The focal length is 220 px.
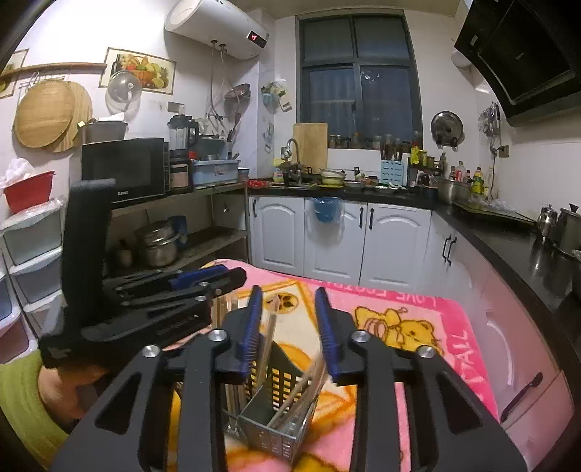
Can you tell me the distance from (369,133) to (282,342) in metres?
1.873

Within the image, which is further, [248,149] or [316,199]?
[248,149]

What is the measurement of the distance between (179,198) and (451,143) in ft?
6.473

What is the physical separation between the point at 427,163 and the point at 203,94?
182.8cm

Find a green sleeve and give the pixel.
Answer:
[25, 396]

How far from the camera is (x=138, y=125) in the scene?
1.012 m

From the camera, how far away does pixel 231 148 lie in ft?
5.859

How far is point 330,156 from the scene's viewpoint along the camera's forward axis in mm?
1807

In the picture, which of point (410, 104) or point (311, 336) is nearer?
point (311, 336)

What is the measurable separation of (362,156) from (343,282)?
3.392 feet

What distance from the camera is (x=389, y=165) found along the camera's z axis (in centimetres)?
160.7

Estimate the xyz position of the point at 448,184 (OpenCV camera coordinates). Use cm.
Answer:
(95.3, -32.2, 104.9)

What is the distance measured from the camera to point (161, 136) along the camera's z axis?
119.0cm

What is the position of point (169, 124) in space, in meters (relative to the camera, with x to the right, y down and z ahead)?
(-0.649, -0.623, 0.977)

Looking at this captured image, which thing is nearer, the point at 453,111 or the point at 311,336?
the point at 311,336

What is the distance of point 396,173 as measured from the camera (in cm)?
158.7

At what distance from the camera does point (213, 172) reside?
4.279 feet

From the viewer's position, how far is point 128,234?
1.088 m
